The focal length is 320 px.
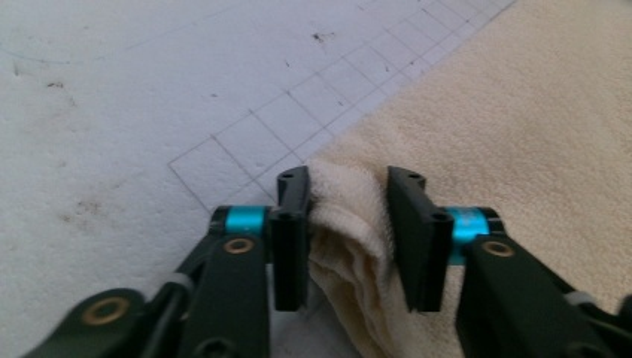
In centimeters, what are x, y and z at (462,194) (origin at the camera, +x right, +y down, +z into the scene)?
(5.3, 0.6, 11.7)

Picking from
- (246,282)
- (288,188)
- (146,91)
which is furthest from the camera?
(146,91)

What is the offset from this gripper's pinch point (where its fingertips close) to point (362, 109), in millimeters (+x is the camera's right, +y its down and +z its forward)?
(12, -39, 33)

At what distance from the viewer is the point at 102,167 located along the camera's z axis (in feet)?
0.357

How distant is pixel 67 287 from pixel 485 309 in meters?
0.106

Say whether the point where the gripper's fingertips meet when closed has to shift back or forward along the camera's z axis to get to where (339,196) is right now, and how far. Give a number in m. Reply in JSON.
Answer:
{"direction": "back", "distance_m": 0.022}

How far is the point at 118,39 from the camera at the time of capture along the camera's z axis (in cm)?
13.6

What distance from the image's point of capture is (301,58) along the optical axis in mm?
154

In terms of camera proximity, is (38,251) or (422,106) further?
(422,106)

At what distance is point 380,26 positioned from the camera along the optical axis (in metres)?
0.179

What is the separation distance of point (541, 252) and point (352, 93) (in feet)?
0.321

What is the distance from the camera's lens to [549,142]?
0.489 ft

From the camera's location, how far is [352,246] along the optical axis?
84 millimetres

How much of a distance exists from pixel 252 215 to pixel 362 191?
0.034m

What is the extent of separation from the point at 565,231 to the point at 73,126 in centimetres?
18.3

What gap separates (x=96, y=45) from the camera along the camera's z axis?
0.434ft

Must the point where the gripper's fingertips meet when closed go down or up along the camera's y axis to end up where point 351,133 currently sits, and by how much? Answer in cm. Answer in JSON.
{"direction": "up", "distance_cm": 2.6}

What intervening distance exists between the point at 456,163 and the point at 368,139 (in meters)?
0.036

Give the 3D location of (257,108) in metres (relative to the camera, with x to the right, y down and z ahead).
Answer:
(-0.025, -0.030, 0.134)

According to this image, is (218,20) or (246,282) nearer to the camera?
(246,282)

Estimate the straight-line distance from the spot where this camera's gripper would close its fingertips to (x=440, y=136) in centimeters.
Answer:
5.3

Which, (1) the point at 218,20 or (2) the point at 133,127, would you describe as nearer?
(2) the point at 133,127

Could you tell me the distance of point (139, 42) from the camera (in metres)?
0.138

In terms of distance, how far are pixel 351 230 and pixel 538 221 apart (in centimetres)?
8.3

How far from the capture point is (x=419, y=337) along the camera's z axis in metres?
0.086

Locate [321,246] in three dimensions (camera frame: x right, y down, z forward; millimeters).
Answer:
(1, 18, 86)

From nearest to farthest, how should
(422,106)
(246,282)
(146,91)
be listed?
1. (246,282)
2. (146,91)
3. (422,106)
